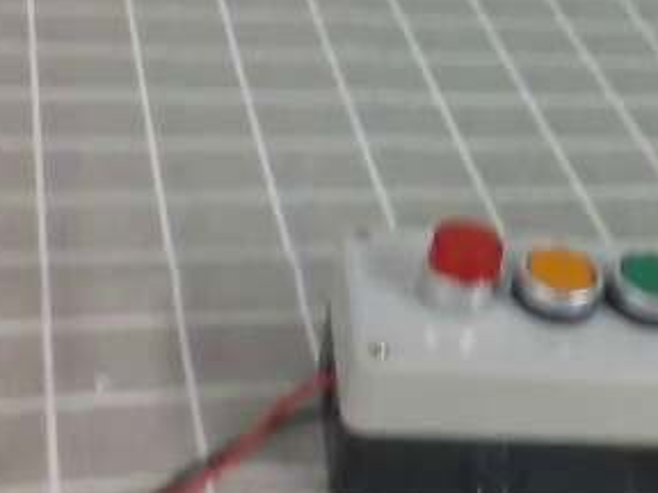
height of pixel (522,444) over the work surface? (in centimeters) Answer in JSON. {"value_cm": 3.2}
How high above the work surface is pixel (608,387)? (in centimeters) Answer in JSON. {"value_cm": 5.9}
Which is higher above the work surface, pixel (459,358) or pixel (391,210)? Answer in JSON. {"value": "pixel (459,358)"}
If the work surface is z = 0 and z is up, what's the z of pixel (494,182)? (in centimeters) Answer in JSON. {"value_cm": 0.0}
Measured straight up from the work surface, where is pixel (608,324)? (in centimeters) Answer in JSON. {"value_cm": 6.6}
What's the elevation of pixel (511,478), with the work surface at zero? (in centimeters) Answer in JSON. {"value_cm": 1.6}
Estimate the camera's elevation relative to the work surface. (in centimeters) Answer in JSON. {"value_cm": 36.0}
